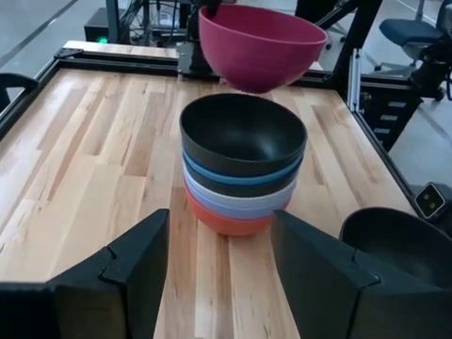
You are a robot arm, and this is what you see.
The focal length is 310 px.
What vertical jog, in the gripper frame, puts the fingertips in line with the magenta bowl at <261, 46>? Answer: Roughly 7.0 cm up.
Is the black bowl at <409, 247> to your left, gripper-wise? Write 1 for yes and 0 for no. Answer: 0
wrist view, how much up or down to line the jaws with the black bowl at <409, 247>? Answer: Estimate: 17.2 cm down.
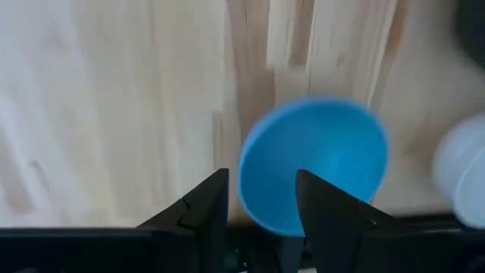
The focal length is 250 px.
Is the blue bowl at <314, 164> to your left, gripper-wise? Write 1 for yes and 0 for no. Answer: 0
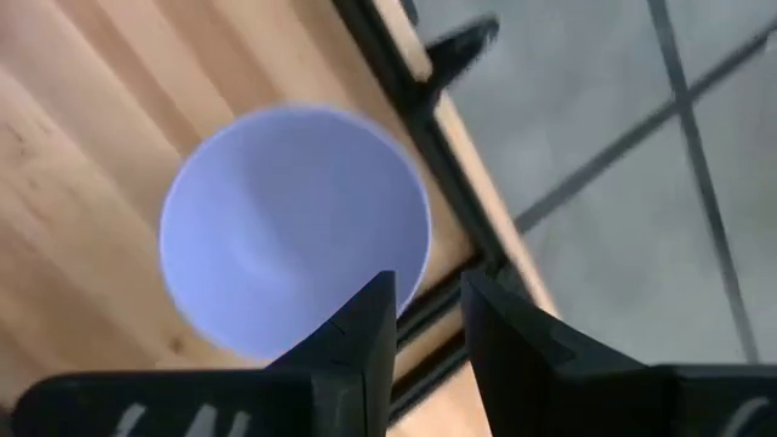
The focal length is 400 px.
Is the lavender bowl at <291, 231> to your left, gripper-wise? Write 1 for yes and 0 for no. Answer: 1
